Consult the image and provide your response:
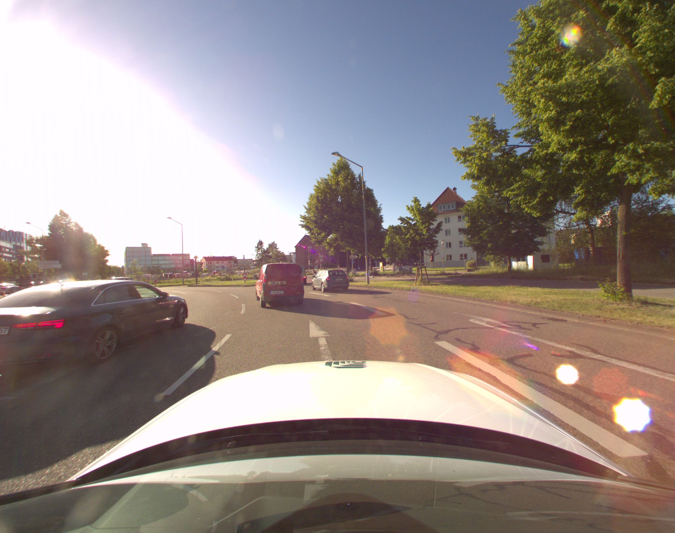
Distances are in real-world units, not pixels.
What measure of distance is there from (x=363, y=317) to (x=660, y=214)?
85.5 feet

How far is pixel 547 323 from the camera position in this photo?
238 inches

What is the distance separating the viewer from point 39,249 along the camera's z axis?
4661 cm

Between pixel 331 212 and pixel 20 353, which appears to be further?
pixel 331 212

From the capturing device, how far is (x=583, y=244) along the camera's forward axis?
19.2 meters

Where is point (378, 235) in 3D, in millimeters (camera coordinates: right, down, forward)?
(3367, -2653, 23403)

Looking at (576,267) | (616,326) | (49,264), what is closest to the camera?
(616,326)

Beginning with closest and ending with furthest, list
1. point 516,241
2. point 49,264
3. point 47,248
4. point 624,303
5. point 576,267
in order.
point 624,303 → point 576,267 → point 516,241 → point 49,264 → point 47,248

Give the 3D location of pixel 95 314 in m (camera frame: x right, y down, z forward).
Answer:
(-4.17, 0.83, 4.28)

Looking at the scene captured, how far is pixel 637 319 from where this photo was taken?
17.9 ft

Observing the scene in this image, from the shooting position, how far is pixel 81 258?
47.2 metres

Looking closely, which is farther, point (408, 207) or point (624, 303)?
point (408, 207)

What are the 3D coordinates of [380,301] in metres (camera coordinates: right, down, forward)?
(1.59, 1.51, 10.53)

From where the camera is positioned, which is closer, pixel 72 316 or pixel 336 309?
pixel 72 316

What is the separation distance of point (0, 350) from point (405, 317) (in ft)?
24.3

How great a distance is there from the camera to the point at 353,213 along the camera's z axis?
2134 cm

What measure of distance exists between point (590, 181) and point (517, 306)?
503cm

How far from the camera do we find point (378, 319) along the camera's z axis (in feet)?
23.3

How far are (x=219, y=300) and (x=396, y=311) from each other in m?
9.32

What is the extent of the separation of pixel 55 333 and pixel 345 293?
11155 millimetres

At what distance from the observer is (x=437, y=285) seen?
1538 centimetres

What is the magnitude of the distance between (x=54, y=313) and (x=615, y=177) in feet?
43.8

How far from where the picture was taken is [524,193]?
367 inches
